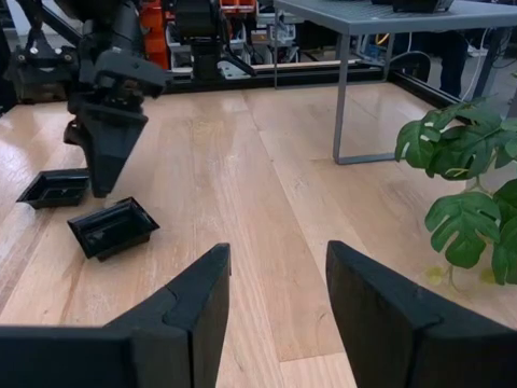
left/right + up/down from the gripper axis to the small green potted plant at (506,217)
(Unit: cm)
The alignment correction needed for the small green potted plant at (506,217) in gripper coordinates is 17.2 cm to the right and 4.1 cm down.
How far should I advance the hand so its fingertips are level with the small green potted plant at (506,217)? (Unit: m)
The small green potted plant at (506,217) is 0.120 m ahead.
